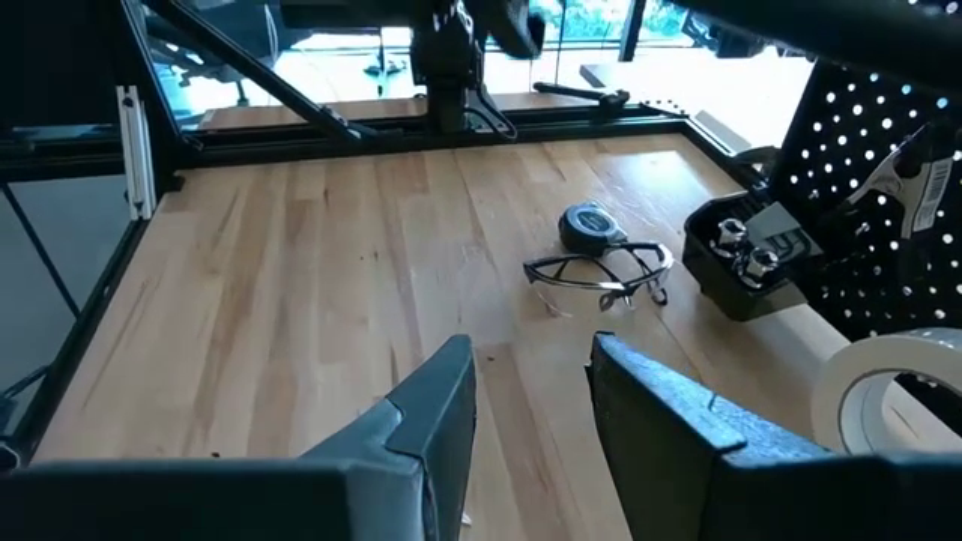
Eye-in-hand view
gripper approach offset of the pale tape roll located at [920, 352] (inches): 4.9
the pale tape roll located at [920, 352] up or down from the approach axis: down
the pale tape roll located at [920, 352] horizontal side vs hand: right
